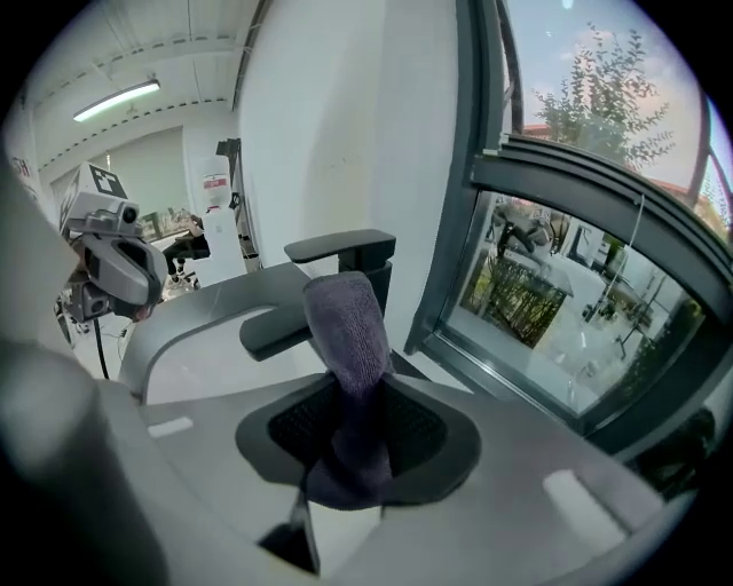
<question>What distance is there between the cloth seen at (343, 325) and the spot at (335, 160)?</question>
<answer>The 3D distance between the cloth seen at (343, 325) and the spot at (335, 160) comes to 13.1in.</answer>
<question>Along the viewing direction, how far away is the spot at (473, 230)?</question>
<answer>In camera coordinates, the spot at (473, 230) has a depth of 17.4in.</answer>
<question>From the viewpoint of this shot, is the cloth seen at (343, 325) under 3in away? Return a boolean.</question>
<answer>false</answer>
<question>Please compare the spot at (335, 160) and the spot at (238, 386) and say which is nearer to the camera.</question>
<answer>Of the spot at (335, 160) and the spot at (238, 386), the camera is closer to the spot at (238, 386).</answer>
